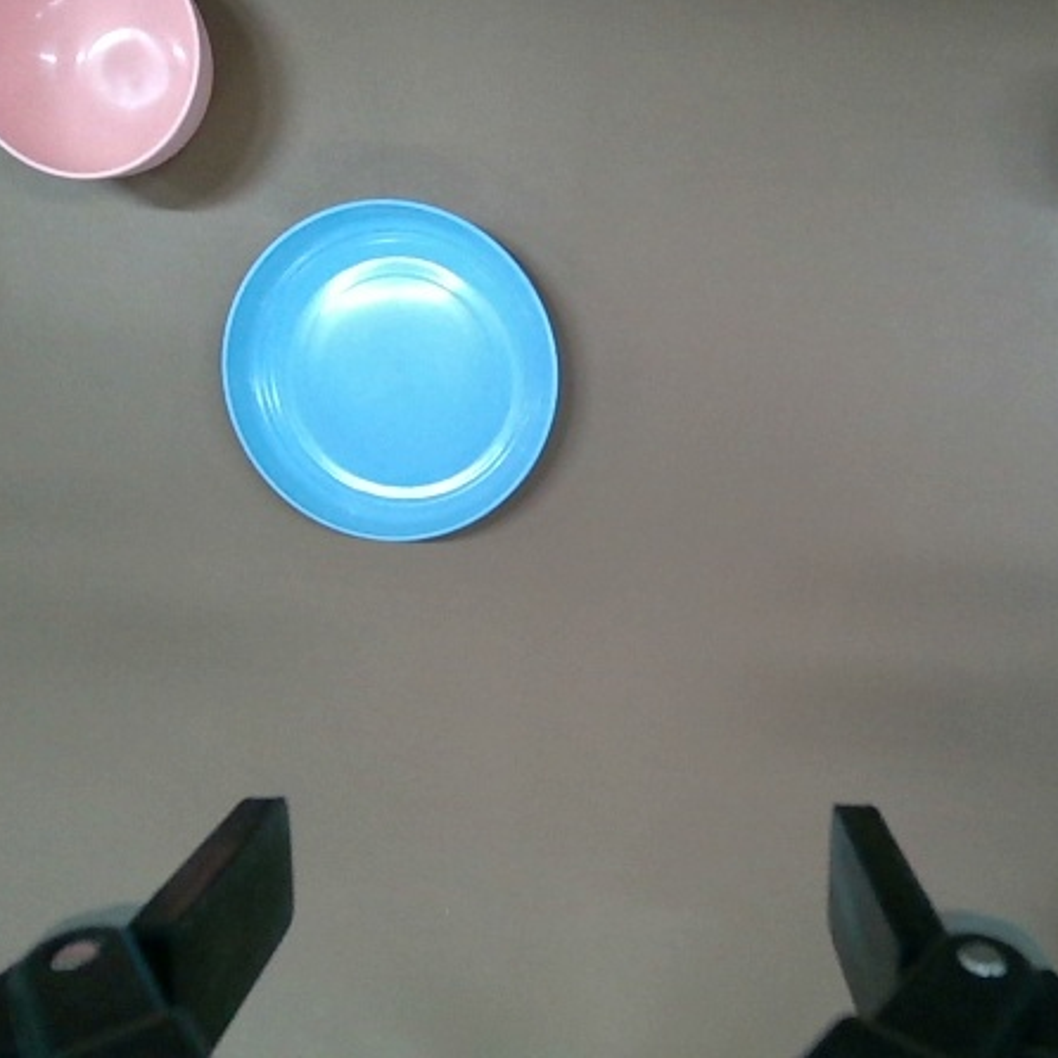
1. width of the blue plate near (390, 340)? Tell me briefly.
About 8 inches.
